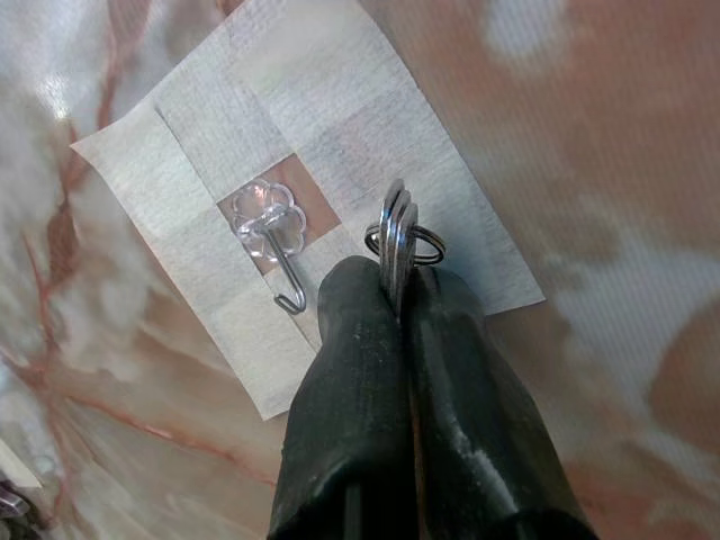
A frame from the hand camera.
Between the point at (414, 313) and the keys seen at (397, 237), the distance is 0.015m.
In terms of distance to the camera, between the point at (366, 317) and the point at (700, 475) the larger belongs to the point at (700, 475).
Depth-wise, the hook seen at (282, 261) exceeds the keys seen at (397, 237) by 0.041m.
From the viewpoint of this photo, the point at (595, 302) is 0.104m away.
The camera sees the point at (47, 513) at a depth of 0.275m.
